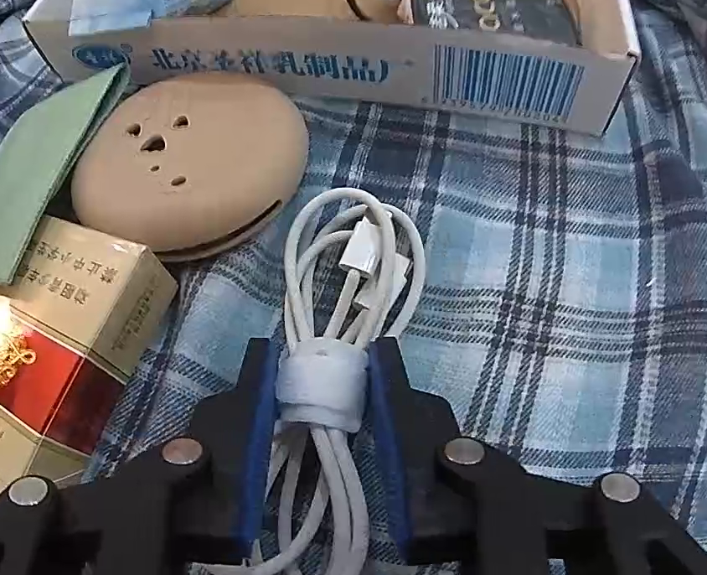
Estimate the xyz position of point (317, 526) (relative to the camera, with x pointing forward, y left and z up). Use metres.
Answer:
(0.113, 0.008, -0.057)

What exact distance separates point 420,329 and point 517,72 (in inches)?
3.41

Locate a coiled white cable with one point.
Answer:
(352, 275)

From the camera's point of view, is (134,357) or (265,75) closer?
(134,357)

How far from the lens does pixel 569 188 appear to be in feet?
0.525

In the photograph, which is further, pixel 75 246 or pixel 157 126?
pixel 157 126

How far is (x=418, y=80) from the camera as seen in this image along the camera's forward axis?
0.535ft

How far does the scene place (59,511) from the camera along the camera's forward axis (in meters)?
0.066

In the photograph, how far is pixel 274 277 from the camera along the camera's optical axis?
0.154 m

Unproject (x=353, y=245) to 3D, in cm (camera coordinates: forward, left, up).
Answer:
(14.0, 0.0, 1.1)

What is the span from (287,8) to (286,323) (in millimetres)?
155

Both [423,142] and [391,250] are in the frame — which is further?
[423,142]

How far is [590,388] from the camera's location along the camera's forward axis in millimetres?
131

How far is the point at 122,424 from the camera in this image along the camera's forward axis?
0.128m

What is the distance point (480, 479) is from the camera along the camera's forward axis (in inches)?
2.97

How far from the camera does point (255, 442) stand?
0.088 metres

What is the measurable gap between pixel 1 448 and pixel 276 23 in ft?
0.495

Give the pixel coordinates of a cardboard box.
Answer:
[490, 74]

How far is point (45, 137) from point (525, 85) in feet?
0.556

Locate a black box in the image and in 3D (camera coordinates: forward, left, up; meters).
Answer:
(490, 11), at (0.162, -0.051, 0.098)

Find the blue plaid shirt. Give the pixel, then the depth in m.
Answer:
[616,292], 0.143 m
